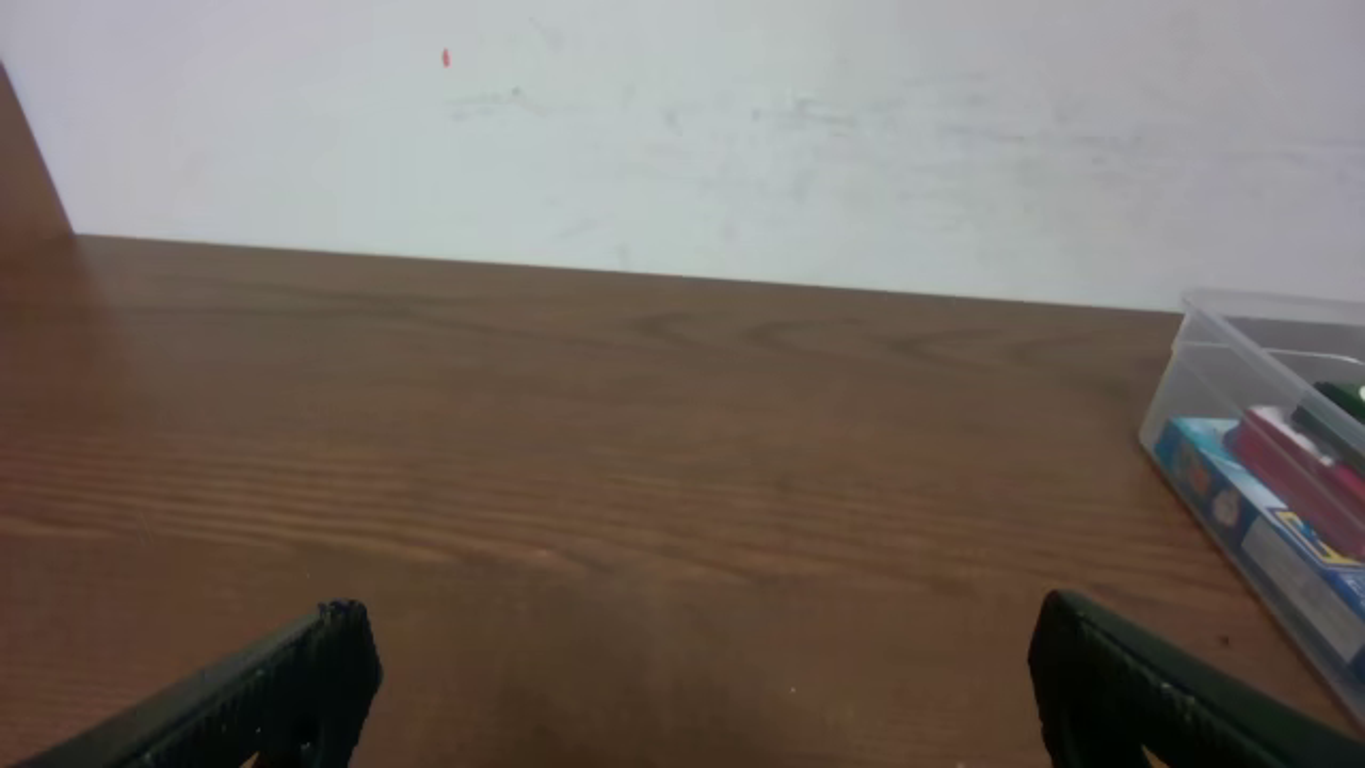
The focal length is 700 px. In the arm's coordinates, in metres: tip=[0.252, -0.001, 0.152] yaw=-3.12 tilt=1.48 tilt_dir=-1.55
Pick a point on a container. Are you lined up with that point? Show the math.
Container: at (1253, 427)
Spot straight below the gripper: below the image
Error right in the image ~ 0.308 m
Error up in the image ~ 0.236 m
Image right, in the arm's axes = (cos(yaw), sin(yaw)) = (cos(-3.12), sin(-3.12)) = (-1.000, -0.022)
Image up, in the arm's axes = (-sin(yaw), cos(yaw)) = (0.022, -1.000)
Move = error right * image right + error up * image up = 0.308 * (-1.000, -0.022) + 0.236 * (0.022, -1.000) = (-0.303, -0.243) m
Goal = tip + move = (0.252, -0.001) + (-0.303, -0.243) = (-0.051, -0.244) m
Distance to move = sqrt((-0.303)**2 + (-0.243)**2) = 0.388 m
Lined up (within 0.02 m)? 0.388 >= 0.02, so no
